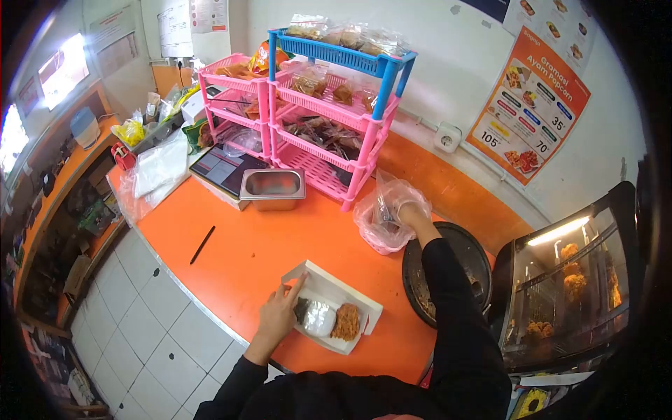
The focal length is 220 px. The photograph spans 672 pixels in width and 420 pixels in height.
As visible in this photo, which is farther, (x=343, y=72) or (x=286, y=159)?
(x=286, y=159)

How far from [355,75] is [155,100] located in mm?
953

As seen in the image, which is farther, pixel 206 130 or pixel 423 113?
pixel 206 130

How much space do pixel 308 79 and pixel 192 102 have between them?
1.877 ft

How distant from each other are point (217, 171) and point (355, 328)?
61.2 cm

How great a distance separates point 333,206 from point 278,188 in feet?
0.627

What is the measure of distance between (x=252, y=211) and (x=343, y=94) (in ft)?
1.397

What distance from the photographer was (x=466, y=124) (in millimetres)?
539

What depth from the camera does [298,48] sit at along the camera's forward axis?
0.363 m

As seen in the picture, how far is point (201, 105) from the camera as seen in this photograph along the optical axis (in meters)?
0.662

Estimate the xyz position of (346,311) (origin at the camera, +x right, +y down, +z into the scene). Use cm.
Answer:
(5.2, 23.3, 44.8)

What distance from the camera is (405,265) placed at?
538 millimetres

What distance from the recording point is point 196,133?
655 mm

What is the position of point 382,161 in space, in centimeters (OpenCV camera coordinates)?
(24.9, -20.1, 88.0)

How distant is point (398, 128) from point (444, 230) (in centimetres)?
38.5

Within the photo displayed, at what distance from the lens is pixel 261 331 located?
1.198 ft

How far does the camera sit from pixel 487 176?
58.6cm

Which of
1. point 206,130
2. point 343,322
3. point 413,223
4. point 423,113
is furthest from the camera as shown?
point 206,130

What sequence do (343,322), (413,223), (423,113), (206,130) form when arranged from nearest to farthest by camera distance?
(343,322), (413,223), (423,113), (206,130)

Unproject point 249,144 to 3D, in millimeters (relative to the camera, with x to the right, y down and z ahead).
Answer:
(-260, -223, 697)

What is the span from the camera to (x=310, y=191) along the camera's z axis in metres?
0.686

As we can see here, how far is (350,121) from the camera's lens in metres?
0.459
